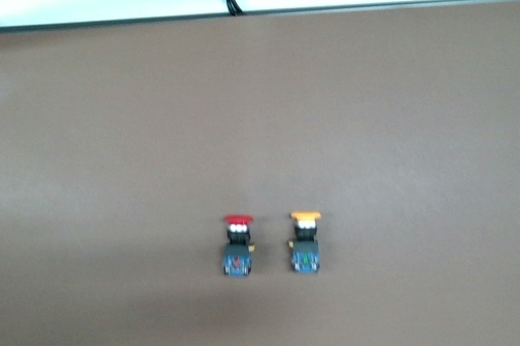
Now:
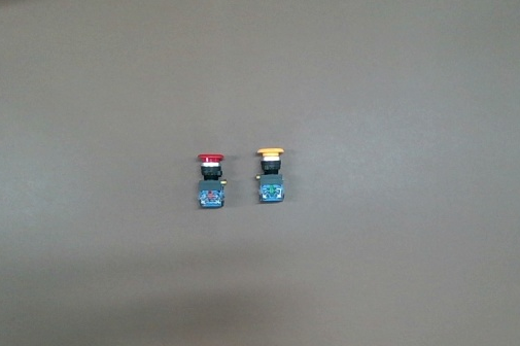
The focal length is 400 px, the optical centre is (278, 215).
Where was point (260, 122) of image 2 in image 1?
[295, 180]
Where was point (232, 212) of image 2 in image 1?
[259, 281]
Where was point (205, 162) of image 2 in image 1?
[232, 224]
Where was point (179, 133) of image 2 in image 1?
[205, 189]
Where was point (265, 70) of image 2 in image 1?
[303, 123]
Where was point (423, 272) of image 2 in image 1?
out of view
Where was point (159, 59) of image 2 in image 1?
[186, 107]
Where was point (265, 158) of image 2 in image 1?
[299, 222]
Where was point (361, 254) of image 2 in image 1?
[405, 336]
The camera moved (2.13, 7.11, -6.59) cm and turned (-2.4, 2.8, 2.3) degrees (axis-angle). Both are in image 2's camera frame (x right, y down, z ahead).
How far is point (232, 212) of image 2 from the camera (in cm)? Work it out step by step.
In image 1: (259, 281)
Lens distortion: small
With the camera's turn undone = (259, 281) rotated by (2.4, -2.8, -2.3) degrees = (242, 265)
Parallax in y = 265 - 212 = 53 px
Pixels from centre = 265 - 215 = 50 px
Depth = (focal length · move down - pixels from centre · move ahead) / parallax = (400 · 7.11 - 50 · (-6.59)) / 53 = (2844 - (-329.5)) / 53 = 3173.5 / 53 = 59.9 cm
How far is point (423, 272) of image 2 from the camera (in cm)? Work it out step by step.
In image 1: out of view, so can't triangulate
Depth by eye ≈ 60.2 cm
